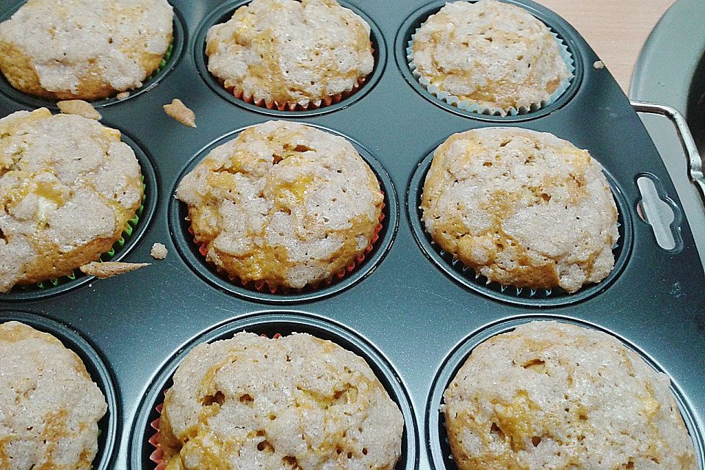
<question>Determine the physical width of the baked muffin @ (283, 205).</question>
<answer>roughly 0.068 m</answer>
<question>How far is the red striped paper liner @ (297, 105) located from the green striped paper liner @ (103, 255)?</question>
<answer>roughly 0.091 m</answer>
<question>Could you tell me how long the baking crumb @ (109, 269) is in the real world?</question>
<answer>roughly 0.022 m</answer>
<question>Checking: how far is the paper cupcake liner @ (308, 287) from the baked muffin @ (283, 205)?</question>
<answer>roughly 0.029 m</answer>
